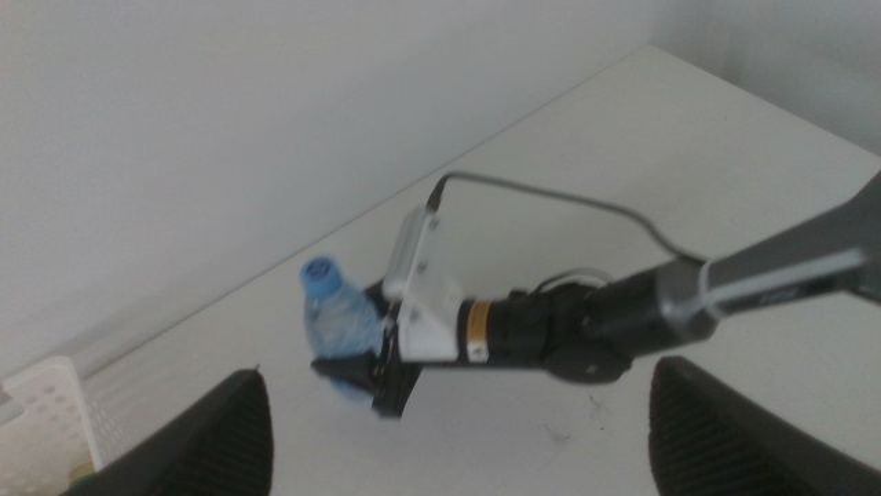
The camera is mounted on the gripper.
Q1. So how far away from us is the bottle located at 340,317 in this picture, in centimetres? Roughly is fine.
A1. It's roughly 48 centimetres from the lens.

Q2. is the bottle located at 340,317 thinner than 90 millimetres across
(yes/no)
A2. yes

